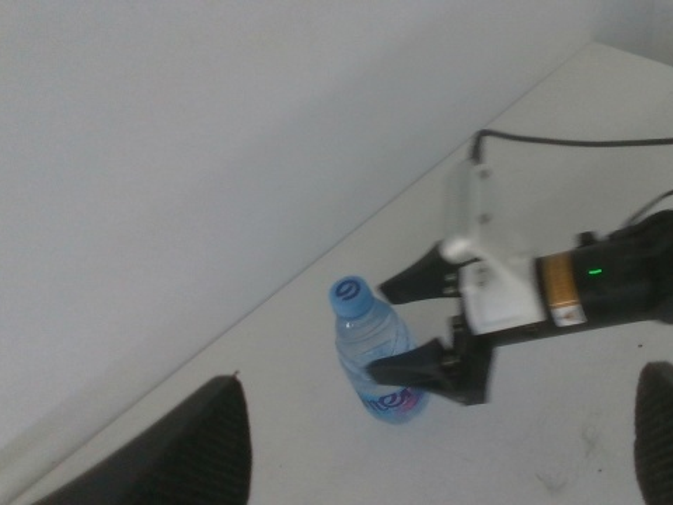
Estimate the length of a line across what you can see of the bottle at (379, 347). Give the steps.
Physical size ≈ 6.0 cm
Endpoints: (342, 366), (409, 332)
Apparent size = sqrt((409 - 342)^2 + (366 - 332)^2) = 75 px
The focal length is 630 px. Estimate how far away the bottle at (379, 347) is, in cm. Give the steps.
Distance from the camera = focal length * physical size / apparent size = 630 * 6.0 / 75 = 50.4 cm
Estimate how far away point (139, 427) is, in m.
0.660
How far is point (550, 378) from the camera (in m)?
0.578
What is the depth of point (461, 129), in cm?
80.4
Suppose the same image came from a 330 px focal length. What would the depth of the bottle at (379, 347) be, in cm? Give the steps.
Distance from the camera = focal length * physical size / apparent size = 330 * 6.0 / 75 = 26.4 cm
